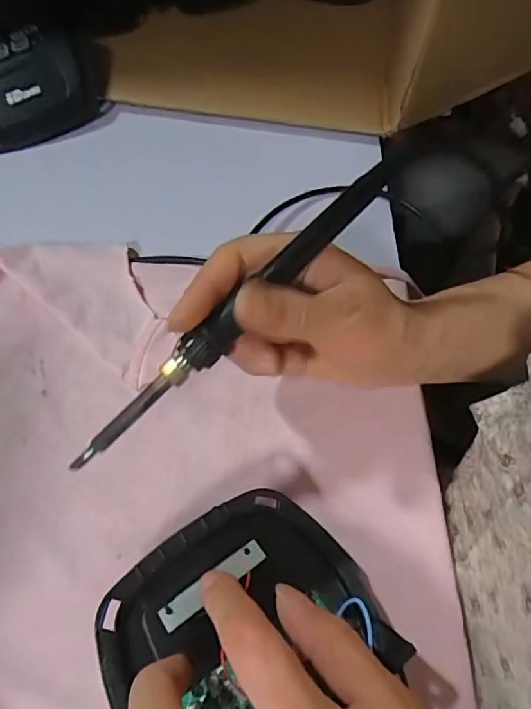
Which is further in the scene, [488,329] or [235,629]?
[488,329]

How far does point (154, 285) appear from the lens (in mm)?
348

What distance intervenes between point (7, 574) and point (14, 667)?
4.2cm

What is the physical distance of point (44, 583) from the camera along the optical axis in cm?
25.2

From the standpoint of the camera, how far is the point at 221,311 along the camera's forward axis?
8.84 inches

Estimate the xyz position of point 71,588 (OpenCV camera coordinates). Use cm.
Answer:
(-9.8, 11.8, 25.2)

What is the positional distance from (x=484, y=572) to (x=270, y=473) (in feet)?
0.396

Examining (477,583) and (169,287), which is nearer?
(477,583)

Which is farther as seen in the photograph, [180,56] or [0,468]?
[180,56]

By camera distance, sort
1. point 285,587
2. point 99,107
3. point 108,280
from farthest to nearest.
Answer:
point 99,107, point 108,280, point 285,587

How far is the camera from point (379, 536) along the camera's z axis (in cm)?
27.4

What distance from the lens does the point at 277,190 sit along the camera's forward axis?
510mm

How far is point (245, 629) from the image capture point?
0.613 ft

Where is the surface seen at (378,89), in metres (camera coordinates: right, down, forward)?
(0.111, -0.261, 0.491)

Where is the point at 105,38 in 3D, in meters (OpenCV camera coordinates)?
(-0.156, -0.309, 0.487)

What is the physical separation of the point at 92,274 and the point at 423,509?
0.261 meters

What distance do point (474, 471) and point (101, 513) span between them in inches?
7.96

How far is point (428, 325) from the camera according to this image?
268 mm

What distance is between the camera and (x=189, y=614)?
227 mm

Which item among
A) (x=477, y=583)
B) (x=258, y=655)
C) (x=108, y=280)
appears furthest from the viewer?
(x=108, y=280)

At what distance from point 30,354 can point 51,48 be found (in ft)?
0.920

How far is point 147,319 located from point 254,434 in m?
0.108

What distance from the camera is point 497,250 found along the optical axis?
1004mm
